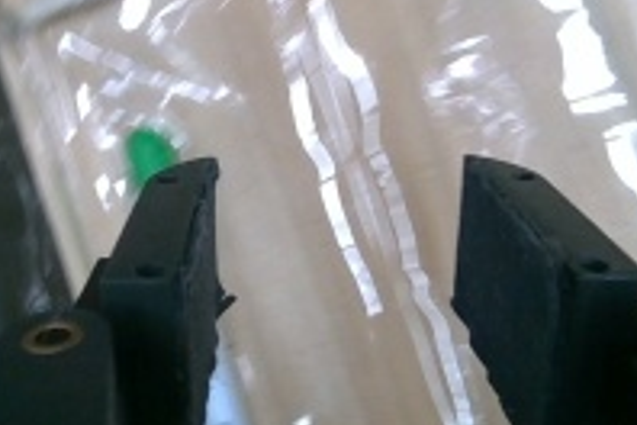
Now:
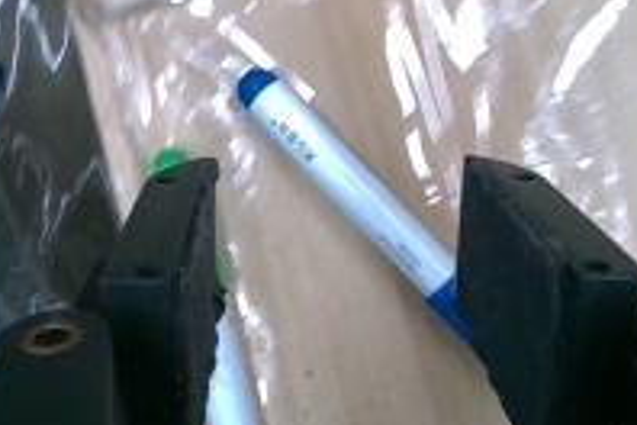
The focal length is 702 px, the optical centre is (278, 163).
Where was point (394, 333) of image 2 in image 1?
[308, 302]
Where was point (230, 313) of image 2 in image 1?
hidden
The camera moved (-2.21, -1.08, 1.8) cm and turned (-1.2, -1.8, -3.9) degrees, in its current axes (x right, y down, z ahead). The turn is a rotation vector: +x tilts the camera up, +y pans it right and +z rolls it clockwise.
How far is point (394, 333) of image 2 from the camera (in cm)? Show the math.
In image 1: (308, 302)
Lens distortion: small
With the camera's turn undone = (308, 302) rotated by (1.2, 1.8, 3.9) degrees = (321, 289)
Shift in x = 321 - 394 = -73 px
Pixels from centre = 321 - 278 = 43 px
Depth = (focal length * move right - pixels from centre * move ahead) / shift = (702 * (-2.21) - 43 * 1.8) / (-73) = (-1551.42 - 77.4) / (-73) = -1628.82 / (-73) = 22.3 cm
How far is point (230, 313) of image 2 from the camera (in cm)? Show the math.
In image 1: hidden, so can't triangulate
Depth by eye: about 23.0 cm
